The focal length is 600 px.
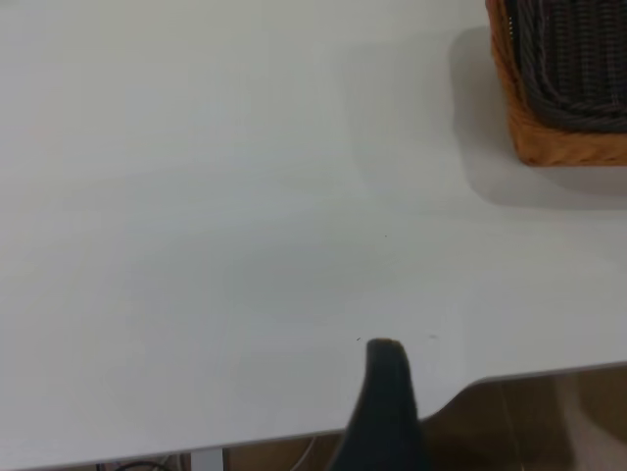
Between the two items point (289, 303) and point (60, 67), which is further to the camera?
point (60, 67)

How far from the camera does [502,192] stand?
546 millimetres

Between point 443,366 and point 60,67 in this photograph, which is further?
point 60,67

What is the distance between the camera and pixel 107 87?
0.60 metres

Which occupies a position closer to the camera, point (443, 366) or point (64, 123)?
point (443, 366)

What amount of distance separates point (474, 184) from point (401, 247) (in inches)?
3.71

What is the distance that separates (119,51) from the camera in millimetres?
618

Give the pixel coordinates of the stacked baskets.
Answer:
(562, 88)

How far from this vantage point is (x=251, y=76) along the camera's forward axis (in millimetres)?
605

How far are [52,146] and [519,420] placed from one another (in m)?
1.02

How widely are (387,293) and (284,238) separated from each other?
0.10m

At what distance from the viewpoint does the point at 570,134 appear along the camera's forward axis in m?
0.47

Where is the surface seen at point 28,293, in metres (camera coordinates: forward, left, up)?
(0.509, 0.245, -0.043)

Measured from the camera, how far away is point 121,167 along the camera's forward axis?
1.839 feet

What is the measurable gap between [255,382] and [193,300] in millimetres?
88

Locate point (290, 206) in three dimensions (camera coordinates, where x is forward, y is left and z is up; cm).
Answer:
(54.2, 2.7, 3.3)

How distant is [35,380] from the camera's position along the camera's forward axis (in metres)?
0.48

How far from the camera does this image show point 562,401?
123.4 centimetres
